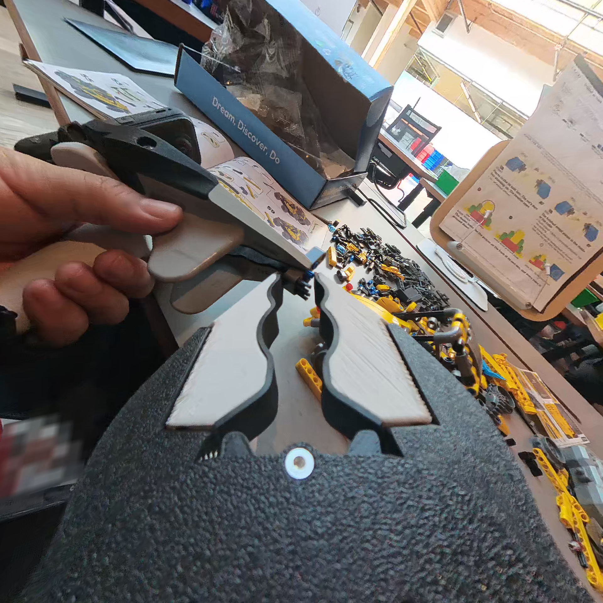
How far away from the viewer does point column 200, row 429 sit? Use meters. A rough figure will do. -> 0.06 meters
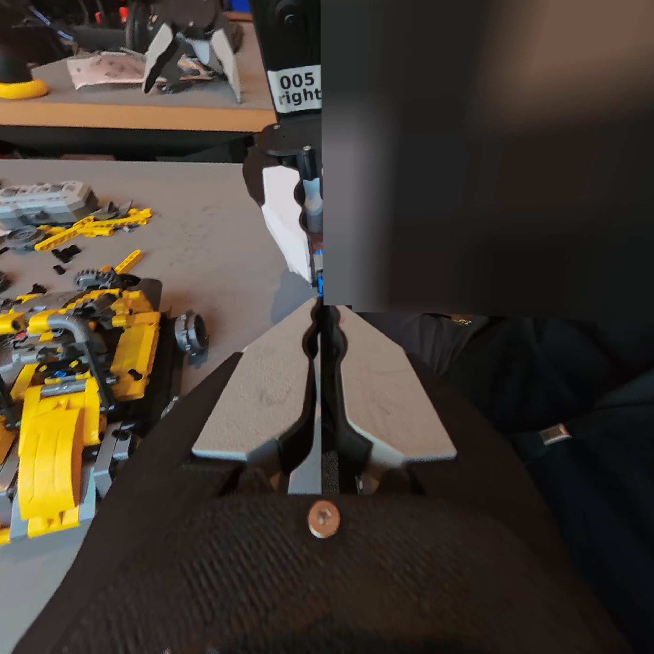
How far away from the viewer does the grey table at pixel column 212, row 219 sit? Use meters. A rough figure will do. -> 0.38 meters
